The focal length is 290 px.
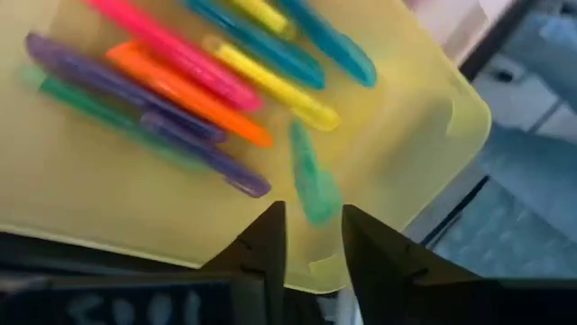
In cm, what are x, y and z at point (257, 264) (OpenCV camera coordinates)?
(-0.7, 2.1, 6.2)

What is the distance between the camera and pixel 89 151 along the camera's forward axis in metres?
0.15

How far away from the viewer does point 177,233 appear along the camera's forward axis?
0.613 feet

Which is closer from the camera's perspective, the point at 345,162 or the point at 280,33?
the point at 280,33

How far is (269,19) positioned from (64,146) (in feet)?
0.39

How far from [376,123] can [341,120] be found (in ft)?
0.07

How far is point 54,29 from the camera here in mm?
119

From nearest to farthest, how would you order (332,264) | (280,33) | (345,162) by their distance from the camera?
(280,33) → (332,264) → (345,162)

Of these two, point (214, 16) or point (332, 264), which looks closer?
point (214, 16)

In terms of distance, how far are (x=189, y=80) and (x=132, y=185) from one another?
0.224 ft

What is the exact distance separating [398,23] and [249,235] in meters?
0.15

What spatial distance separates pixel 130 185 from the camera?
16.3 cm

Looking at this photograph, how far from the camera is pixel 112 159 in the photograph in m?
0.15

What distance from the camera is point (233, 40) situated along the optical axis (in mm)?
140

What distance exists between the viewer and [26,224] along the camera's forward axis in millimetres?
157

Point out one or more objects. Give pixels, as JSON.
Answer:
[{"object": "green marker", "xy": [311, 184]}]

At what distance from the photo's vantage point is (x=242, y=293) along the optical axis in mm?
41

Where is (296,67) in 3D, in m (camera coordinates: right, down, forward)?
(0.003, -0.050, 0.150)
